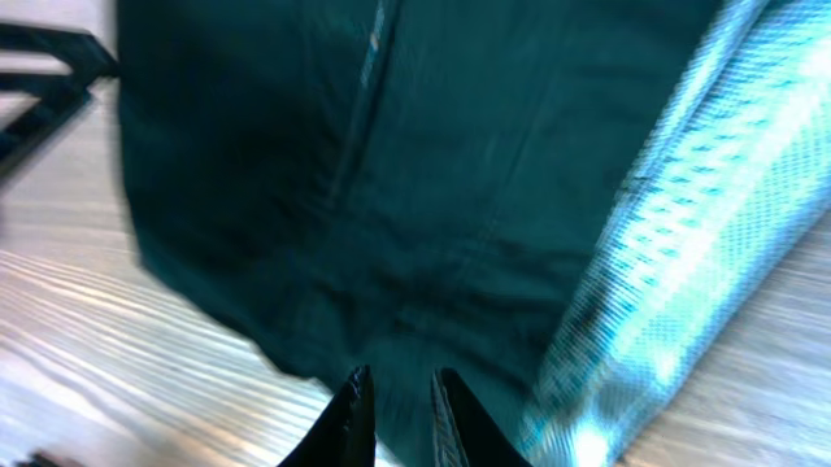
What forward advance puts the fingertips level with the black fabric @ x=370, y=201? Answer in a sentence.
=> Only counting the approach direction, the black fabric @ x=370, y=201 is forward of the fingertip plane by 12.0 cm.
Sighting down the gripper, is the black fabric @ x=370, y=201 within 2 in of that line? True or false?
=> true
